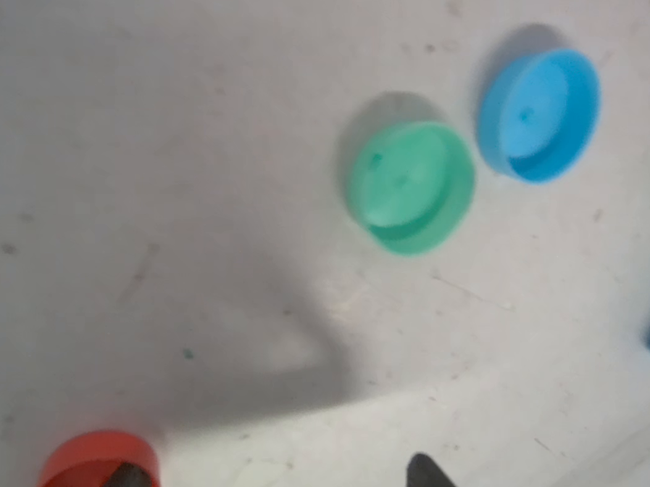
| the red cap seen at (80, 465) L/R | left |
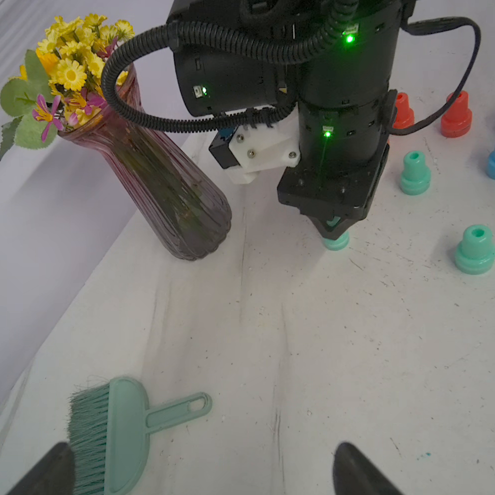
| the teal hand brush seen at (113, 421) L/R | left |
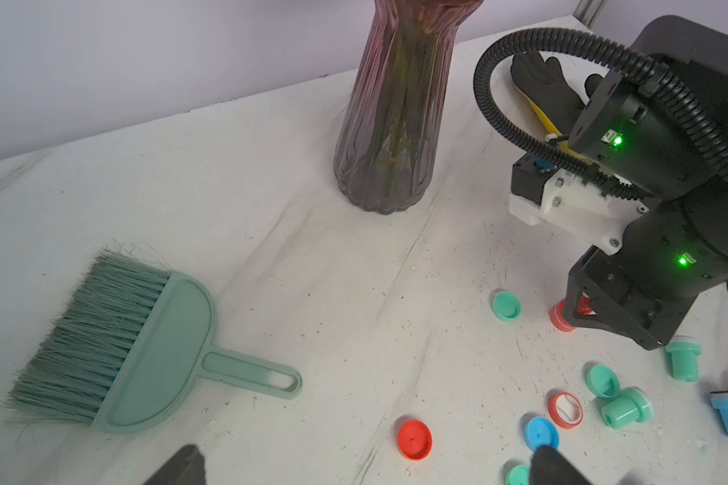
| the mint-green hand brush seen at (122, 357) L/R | left |
